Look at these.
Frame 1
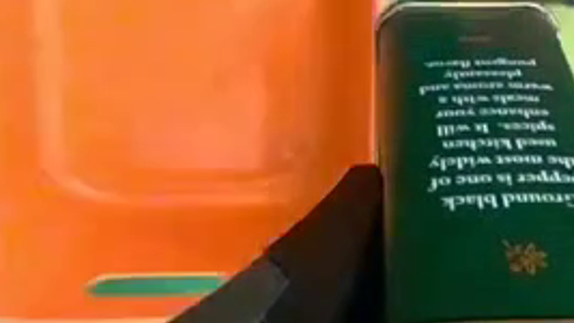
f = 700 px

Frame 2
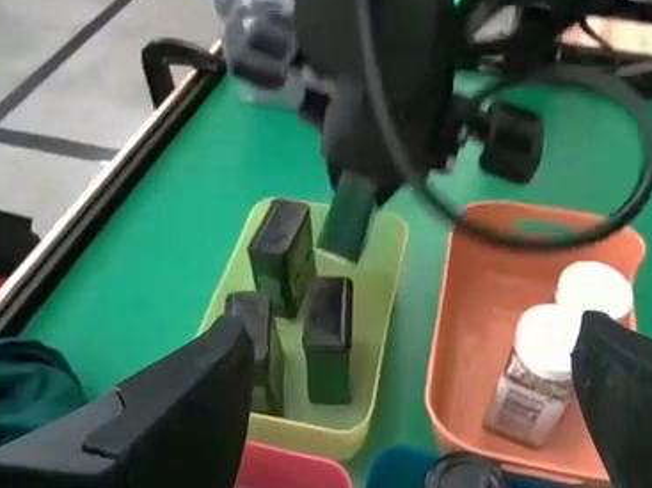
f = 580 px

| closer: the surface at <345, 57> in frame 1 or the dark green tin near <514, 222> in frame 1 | The dark green tin near <514, 222> in frame 1 |
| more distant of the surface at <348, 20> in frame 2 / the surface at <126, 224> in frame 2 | The surface at <126, 224> in frame 2 |
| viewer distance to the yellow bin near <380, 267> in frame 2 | 49.5 cm |
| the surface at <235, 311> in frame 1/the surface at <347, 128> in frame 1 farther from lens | The surface at <347, 128> in frame 1 |
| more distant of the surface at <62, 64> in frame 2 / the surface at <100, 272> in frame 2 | The surface at <62, 64> in frame 2 |
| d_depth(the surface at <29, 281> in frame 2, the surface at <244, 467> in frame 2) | 14.1 cm |
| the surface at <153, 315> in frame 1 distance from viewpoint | 24.0 cm |
